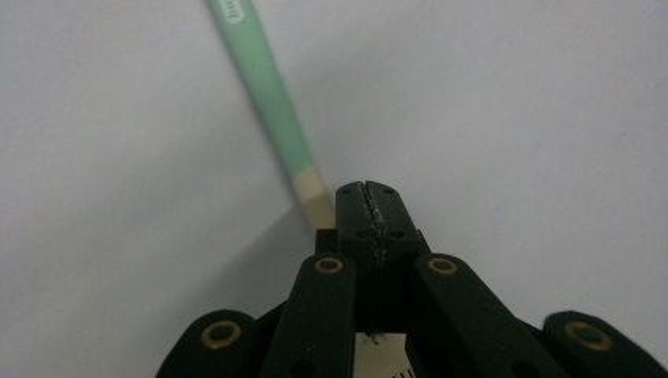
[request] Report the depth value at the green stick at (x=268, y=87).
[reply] 0.136 m
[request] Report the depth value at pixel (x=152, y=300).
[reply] 0.122 m
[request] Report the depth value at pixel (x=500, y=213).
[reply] 0.126 m
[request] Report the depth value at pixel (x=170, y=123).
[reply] 0.135 m
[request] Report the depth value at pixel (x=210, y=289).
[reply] 0.122 m
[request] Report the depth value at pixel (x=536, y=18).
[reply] 0.142 m
